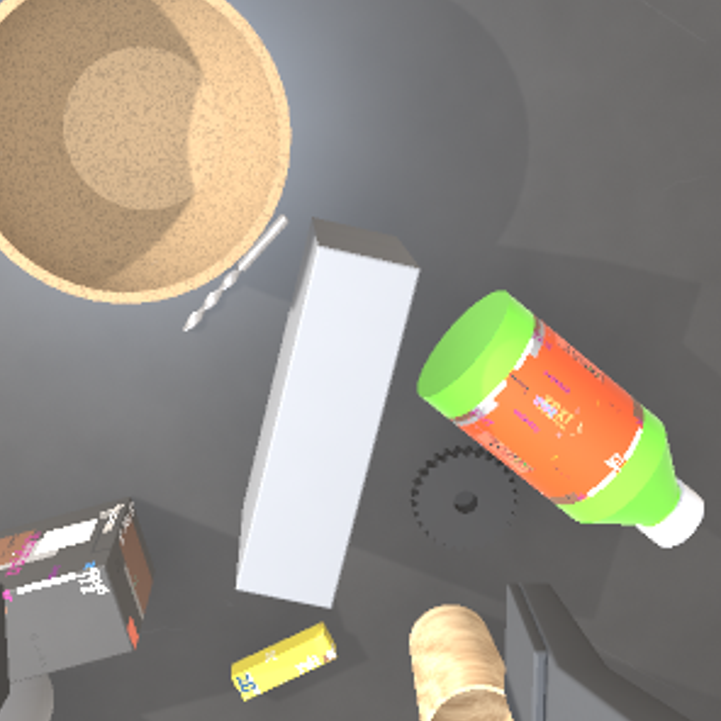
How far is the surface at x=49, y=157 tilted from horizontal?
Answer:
About 61 degrees
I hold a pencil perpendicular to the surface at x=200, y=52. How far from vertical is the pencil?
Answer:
About 61 degrees
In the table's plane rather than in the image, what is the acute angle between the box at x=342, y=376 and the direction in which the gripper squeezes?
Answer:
About 76 degrees
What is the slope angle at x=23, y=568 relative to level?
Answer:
About 90 degrees
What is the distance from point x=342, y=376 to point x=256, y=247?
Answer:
About 95mm
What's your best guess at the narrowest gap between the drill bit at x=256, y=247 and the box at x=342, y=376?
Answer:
About 10mm
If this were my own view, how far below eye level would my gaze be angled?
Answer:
About 74 degrees
